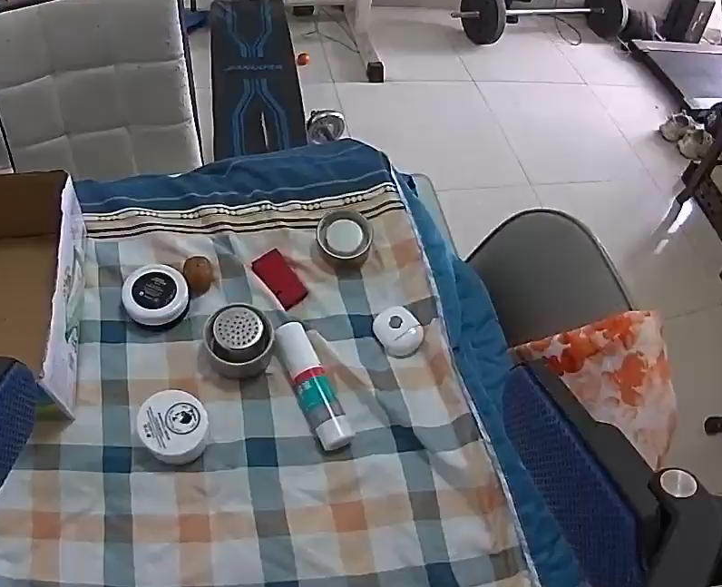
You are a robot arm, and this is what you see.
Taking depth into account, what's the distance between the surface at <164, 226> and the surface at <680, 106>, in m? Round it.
2.54 m

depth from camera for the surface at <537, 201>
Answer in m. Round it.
1.81 m

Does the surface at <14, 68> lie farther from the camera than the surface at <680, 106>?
no

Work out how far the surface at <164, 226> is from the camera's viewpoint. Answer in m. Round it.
0.64 m

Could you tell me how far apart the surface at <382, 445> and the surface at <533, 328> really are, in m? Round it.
0.23 m

